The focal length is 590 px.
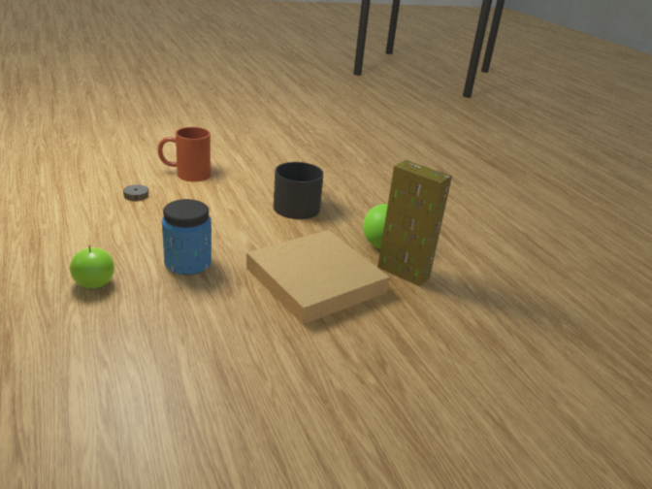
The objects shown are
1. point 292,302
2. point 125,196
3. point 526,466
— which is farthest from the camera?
point 125,196

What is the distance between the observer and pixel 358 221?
1.123 meters

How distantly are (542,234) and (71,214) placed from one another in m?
0.880

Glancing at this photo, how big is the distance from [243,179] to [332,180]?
0.190m

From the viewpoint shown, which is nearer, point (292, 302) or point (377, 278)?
point (292, 302)

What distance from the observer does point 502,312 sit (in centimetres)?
91.3

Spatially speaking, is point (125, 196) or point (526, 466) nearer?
point (526, 466)

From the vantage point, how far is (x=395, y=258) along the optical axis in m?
0.961

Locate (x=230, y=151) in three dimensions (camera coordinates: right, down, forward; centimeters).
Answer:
(-21.8, -21.2, 135.2)

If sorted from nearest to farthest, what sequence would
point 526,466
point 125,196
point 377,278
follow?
point 526,466 < point 377,278 < point 125,196

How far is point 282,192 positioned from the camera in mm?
1089

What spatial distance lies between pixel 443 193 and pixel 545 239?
358 mm

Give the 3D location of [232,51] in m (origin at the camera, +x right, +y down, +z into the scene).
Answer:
(-0.336, -0.692, 2.123)

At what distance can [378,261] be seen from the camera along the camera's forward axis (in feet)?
3.230

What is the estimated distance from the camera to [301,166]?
114.8 centimetres

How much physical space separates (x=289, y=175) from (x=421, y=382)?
0.536 m

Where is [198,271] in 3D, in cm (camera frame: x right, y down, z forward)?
(-19.9, 4.2, 92.1)

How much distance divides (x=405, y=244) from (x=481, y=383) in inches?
10.17

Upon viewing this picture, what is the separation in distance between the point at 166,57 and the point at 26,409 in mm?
1547

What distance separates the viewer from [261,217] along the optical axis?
43.38 inches

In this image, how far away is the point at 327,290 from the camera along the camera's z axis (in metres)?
0.869

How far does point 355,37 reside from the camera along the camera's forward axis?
252.8cm

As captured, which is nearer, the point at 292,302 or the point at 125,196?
the point at 292,302
